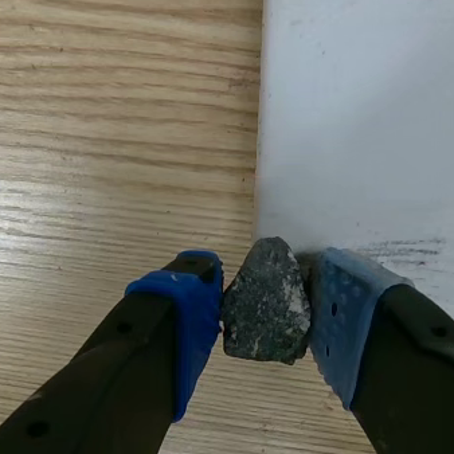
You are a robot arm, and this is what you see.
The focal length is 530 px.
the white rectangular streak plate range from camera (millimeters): 95
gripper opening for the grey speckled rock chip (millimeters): 21
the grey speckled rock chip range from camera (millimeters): 126
